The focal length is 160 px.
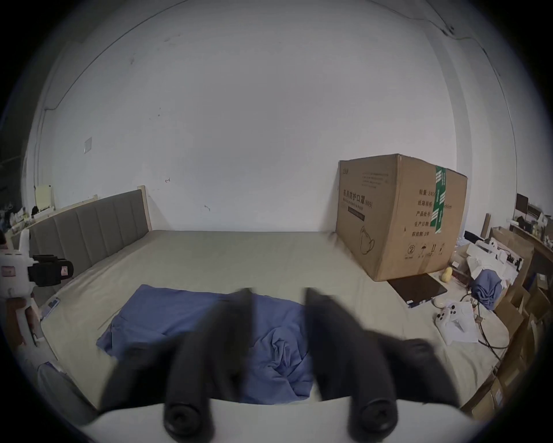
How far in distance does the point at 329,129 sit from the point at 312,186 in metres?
0.413

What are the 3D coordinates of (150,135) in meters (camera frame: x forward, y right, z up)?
(0.940, -1.005, 0.688)

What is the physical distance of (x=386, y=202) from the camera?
516 millimetres

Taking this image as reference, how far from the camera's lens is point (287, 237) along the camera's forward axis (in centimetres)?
102.9

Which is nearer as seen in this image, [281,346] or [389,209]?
[281,346]

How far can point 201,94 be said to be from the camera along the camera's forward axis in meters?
0.863

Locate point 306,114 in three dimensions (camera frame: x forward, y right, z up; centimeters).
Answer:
(91.6, 19.6, 70.2)

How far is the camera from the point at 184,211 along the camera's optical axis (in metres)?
1.128

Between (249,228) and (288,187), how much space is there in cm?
39.3

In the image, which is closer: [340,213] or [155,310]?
[155,310]

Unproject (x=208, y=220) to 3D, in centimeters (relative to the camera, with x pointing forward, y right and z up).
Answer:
(114.5, -49.9, 0.8)

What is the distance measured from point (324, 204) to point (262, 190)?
0.435 meters

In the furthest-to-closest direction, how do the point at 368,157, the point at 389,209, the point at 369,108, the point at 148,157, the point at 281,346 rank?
1. the point at 148,157
2. the point at 369,108
3. the point at 368,157
4. the point at 389,209
5. the point at 281,346

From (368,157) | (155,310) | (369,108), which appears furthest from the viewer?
(369,108)

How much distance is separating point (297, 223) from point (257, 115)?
0.784 meters

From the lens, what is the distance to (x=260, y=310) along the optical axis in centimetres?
43.5

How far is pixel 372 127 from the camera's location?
913mm

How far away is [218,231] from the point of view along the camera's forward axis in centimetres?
112.4

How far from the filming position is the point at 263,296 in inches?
19.32

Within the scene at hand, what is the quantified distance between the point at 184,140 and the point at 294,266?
1111 millimetres

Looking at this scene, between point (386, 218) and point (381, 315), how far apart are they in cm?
34.1

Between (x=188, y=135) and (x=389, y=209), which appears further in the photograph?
(x=188, y=135)

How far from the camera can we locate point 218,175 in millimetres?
1049
